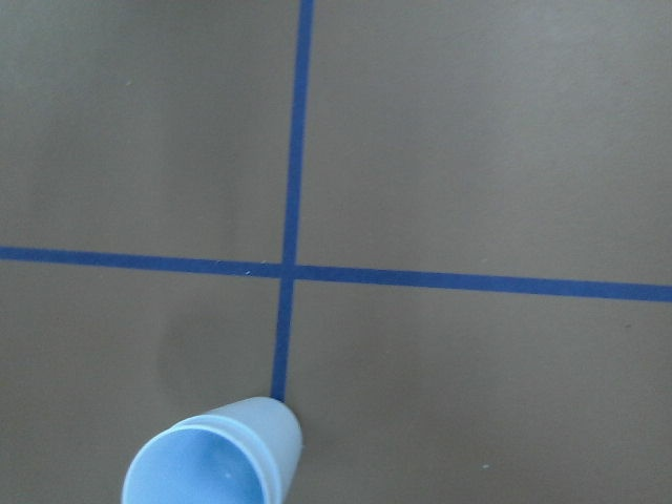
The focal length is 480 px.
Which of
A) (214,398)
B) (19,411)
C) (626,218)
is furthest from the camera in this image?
(19,411)

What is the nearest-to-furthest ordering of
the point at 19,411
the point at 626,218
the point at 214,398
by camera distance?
1. the point at 626,218
2. the point at 214,398
3. the point at 19,411

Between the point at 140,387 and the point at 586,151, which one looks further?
the point at 140,387

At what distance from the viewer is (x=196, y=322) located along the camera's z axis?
1.178 ft

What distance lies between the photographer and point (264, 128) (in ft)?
1.18

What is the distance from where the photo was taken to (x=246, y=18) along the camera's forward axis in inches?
14.47

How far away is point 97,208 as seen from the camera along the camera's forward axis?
1.247 ft

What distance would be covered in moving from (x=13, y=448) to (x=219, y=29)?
1.191 feet

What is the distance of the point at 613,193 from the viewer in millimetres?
318

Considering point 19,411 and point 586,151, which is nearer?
point 586,151

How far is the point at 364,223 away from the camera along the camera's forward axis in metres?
0.34

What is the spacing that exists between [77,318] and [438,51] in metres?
0.34

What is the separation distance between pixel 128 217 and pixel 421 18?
264 millimetres

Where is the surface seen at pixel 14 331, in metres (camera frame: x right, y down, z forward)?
(-0.256, 0.065, 0.384)

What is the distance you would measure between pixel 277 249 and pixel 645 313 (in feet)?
0.81

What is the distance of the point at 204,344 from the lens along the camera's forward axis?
357 mm

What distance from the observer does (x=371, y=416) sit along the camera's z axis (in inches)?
13.13

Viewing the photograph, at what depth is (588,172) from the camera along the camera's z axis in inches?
12.66

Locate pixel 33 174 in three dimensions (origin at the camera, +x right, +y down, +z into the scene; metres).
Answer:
(-0.246, -0.061, 0.392)

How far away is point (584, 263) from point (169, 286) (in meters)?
0.29

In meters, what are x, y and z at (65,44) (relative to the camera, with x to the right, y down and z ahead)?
(-0.220, -0.168, 0.393)

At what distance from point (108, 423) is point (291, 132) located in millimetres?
258
